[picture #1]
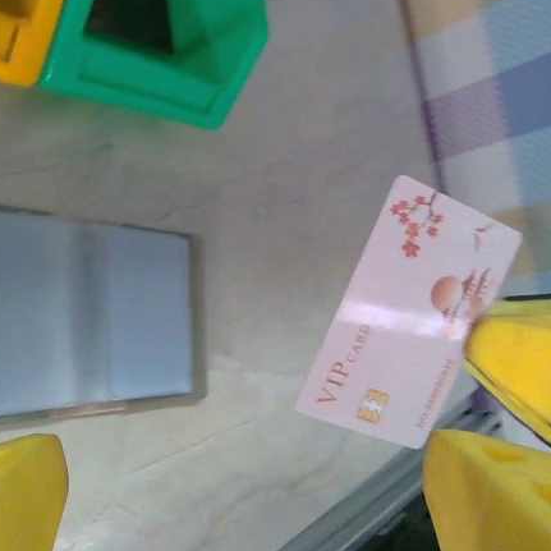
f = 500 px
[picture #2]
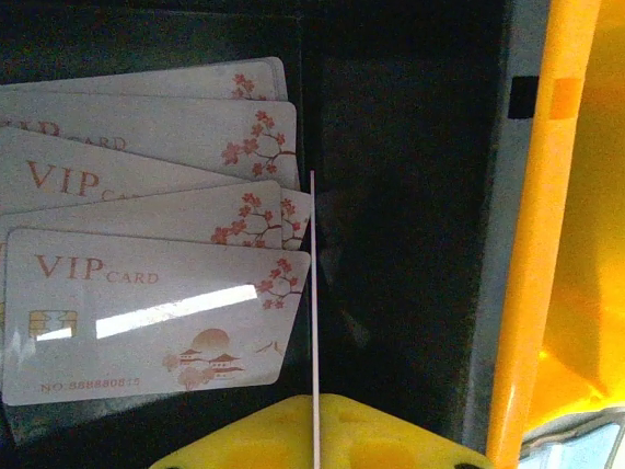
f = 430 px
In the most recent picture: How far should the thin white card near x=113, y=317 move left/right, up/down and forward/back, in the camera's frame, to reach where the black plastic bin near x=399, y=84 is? Right 77 millimetres / up 55 millimetres / back 31 millimetres.
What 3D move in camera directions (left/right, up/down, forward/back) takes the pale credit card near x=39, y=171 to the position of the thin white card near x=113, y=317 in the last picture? Right 9 millimetres / down 38 millimetres / forward 21 millimetres.
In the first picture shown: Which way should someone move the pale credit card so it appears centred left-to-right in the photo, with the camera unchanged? Left.
